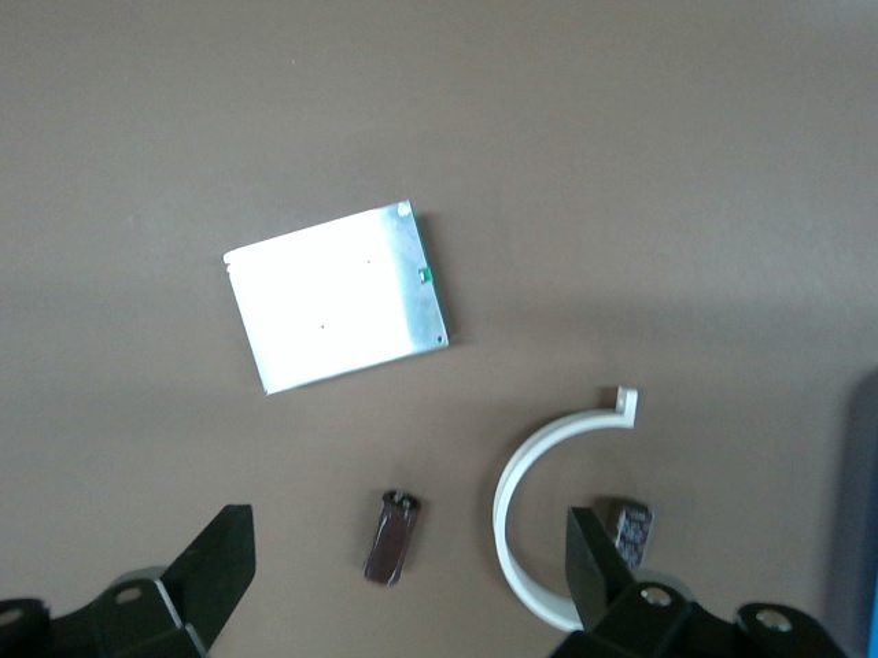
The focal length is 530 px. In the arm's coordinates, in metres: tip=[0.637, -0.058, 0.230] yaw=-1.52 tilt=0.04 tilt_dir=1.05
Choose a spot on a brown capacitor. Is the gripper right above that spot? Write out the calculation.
Brown capacitor: pixel (401, 507)
Where the gripper would land: (440, 396)
Offset right in the picture ≈ -0.029 m
Offset up in the picture ≈ -0.078 m
Picture right, in the arm's axes = (cos(yaw), sin(yaw)) = (cos(-1.52), sin(-1.52)) = (0.051, -0.999)
Picture up, in the arm's axes = (-sin(yaw), cos(yaw)) = (0.999, 0.051)
Move = offset right × picture right + offset up × picture up = -0.029 × (0.051, -0.999) + (-0.078) × (0.999, 0.051) = (-0.079, 0.025) m
Target = tip + move = (0.637, -0.058) + (-0.079, 0.025) = (0.558, -0.033) m
Length of the move = √((-0.079)² + 0.025²) = 0.083 m
Lined up (within 0.02 m)? 0.083 ≥ 0.02, so no
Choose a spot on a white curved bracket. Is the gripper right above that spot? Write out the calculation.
White curved bracket: pixel (553, 609)
Where the gripper would land: (440, 396)
Offset right in the picture ≈ 0.081 m
Offset up in the picture ≈ -0.157 m
Picture right, in the arm's axes = (cos(yaw), sin(yaw)) = (cos(-1.52), sin(-1.52)) = (0.051, -0.999)
Picture up, in the arm's axes = (-sin(yaw), cos(yaw)) = (0.999, 0.051)
Move = offset right × picture right + offset up × picture up = 0.081 × (0.051, -0.999) + (-0.157) × (0.999, 0.051) = (-0.153, -0.089) m
Target = tip + move = (0.637, -0.058) + (-0.153, -0.089) = (0.484, -0.147) m
Length of the move = √((-0.153)² + (-0.089)²) = 0.177 m
Lined up (within 0.02 m)? 0.177 ≥ 0.02, so no
